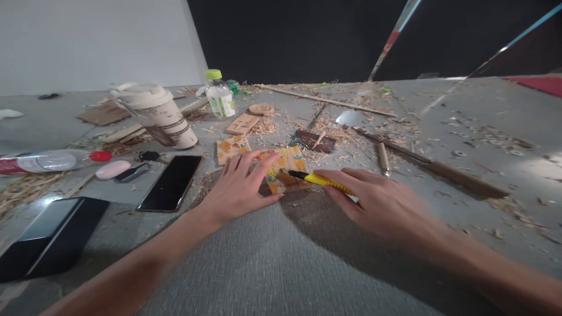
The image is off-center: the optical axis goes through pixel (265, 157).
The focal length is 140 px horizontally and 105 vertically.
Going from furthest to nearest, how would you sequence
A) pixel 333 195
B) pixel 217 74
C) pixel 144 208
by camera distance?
pixel 217 74
pixel 144 208
pixel 333 195

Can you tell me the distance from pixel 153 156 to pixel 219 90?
29.5 centimetres

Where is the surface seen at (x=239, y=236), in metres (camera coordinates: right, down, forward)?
(-0.043, 0.172, 0.227)

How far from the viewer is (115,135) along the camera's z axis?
0.422 meters

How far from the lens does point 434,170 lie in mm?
305

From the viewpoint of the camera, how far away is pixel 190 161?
36.5 centimetres

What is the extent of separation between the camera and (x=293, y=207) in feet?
0.839

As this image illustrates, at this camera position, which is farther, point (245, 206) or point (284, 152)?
point (284, 152)

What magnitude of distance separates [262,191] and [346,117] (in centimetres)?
42.2

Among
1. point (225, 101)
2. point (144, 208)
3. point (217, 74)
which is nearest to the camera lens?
point (144, 208)

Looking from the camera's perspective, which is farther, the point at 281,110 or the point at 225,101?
the point at 281,110

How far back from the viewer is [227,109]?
0.424 meters

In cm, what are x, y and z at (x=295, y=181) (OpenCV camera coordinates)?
(5.7, 6.1, 26.4)

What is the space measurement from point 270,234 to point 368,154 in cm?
32.6

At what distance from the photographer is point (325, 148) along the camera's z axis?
14.00 inches

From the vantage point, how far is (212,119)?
475mm

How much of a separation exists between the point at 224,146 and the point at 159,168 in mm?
168

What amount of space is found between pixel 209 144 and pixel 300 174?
0.889 ft

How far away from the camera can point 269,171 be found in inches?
10.38

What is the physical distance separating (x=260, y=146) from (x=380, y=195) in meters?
0.275

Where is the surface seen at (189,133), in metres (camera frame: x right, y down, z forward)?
(-0.188, -0.079, 0.343)

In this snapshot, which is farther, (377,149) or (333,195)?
(377,149)

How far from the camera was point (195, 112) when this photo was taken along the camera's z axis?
50.3 cm
